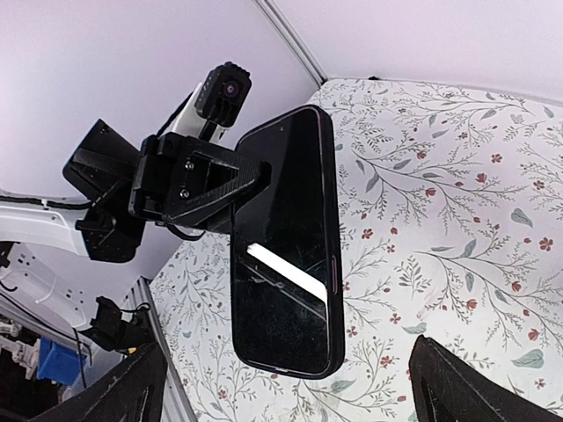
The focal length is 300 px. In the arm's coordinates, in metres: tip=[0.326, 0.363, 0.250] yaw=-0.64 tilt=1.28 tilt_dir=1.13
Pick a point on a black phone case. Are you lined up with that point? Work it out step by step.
Black phone case: at (335, 301)
Where the gripper would land if lowered vertically: (422, 400)
Gap right in the image: about 0.006 m, ignoring height (the point only appears left of the landing spot because of the viewpoint)
Gap up in the image: about 0.036 m
Image right, in the arm's axes = (cos(yaw), sin(yaw)) = (cos(-0.64), sin(-0.64)) = (0.802, -0.597)
Image up, in the arm's axes = (-sin(yaw), cos(yaw)) = (0.597, 0.802)
Move = gap right * image right + gap up * image up = 0.006 * (0.802, -0.597) + 0.036 * (0.597, 0.802) = (0.026, 0.025) m
Target = tip + move = (0.326, 0.363) + (0.026, 0.025) = (0.352, 0.388) m
Length of the move = sqrt(0.026^2 + 0.025^2) = 0.036 m
Lined up (within 0.02 m)? 0.036 >= 0.02, so no
